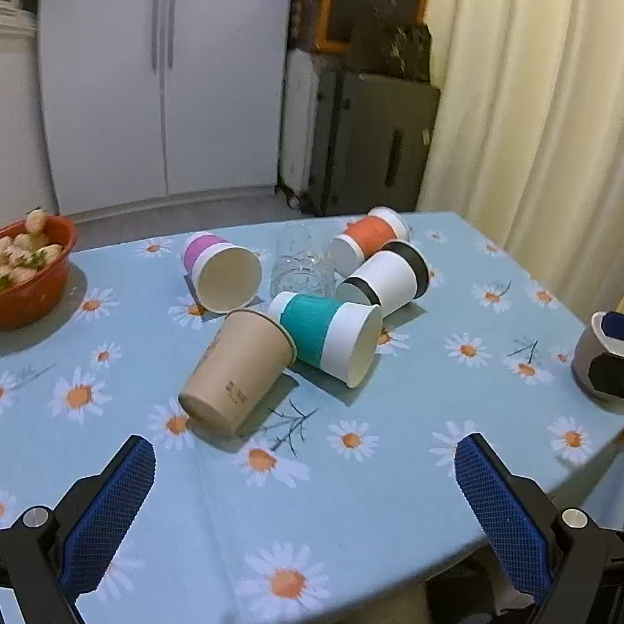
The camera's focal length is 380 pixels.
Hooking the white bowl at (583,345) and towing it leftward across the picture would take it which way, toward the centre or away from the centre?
toward the centre

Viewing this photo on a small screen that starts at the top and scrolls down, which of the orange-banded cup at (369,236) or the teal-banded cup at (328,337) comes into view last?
the teal-banded cup

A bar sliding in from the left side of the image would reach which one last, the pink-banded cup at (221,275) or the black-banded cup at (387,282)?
the black-banded cup

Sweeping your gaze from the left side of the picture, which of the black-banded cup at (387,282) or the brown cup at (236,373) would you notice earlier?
the brown cup

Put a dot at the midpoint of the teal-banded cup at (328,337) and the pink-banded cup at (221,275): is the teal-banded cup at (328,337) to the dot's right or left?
right

